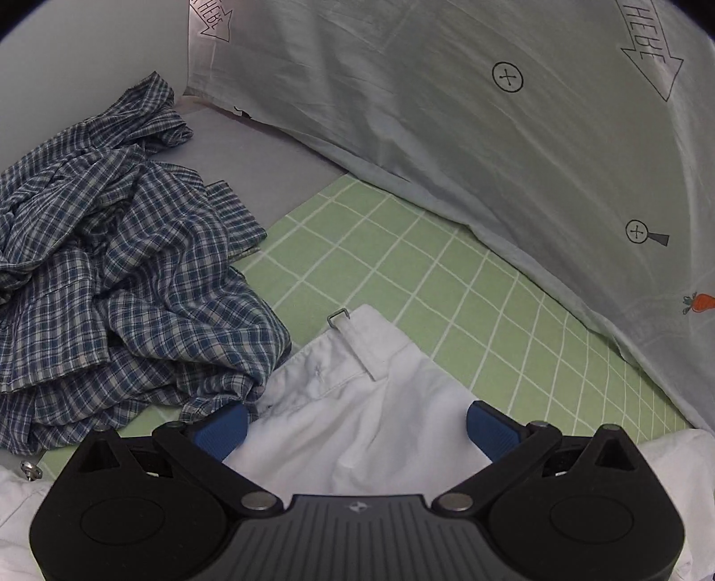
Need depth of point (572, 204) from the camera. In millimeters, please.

~259 mm

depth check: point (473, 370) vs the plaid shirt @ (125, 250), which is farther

Point (473, 370)

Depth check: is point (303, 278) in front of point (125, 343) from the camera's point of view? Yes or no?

No

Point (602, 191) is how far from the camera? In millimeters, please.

~230 mm

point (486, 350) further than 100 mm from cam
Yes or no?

Yes

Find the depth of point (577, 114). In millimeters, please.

~193 mm

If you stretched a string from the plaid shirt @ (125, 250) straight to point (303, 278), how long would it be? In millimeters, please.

~138 mm

